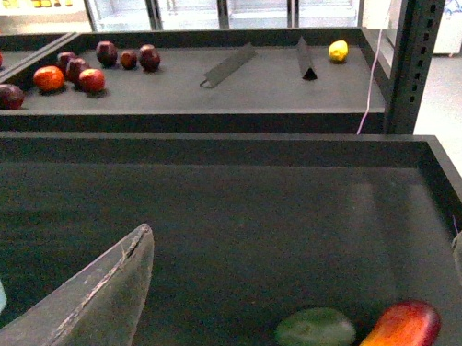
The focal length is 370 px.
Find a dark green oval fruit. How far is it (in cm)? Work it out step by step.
Position in the image: (317, 333)
Endpoints: (274, 332), (355, 332)
Apparent size = 355 - 274 = 81 px
Actual size ~ 10.0 cm
Depth = focal length * actual size / apparent size = 370 * 10.0 / 81 = 45.7 cm
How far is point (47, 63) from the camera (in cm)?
130.3
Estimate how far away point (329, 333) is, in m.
0.439
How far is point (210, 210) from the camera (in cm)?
69.7
